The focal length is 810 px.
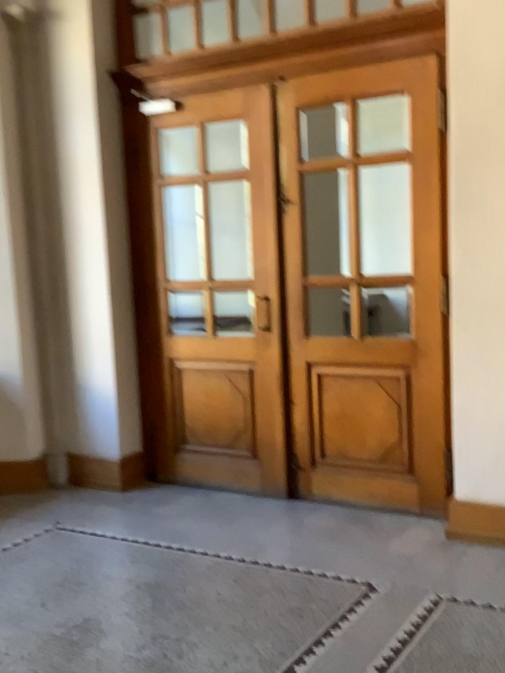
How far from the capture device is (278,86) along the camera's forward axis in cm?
492

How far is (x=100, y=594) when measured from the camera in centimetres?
382

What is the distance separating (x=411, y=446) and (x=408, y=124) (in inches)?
73.4

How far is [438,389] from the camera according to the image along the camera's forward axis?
4637 mm

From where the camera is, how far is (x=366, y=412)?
16.2 feet

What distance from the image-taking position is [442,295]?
447 cm

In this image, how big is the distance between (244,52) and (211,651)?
3.49 metres

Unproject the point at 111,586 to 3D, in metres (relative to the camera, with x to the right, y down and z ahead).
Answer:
(-0.67, 1.20, 3.90)

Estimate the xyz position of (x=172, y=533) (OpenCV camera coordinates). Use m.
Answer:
(-0.45, 1.11, 4.59)

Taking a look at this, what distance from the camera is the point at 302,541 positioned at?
4388 millimetres

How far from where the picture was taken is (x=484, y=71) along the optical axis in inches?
160

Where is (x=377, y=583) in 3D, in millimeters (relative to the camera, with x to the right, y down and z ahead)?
(586, 1154, 3787)

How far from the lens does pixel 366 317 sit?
4908mm

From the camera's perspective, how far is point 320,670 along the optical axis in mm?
3050
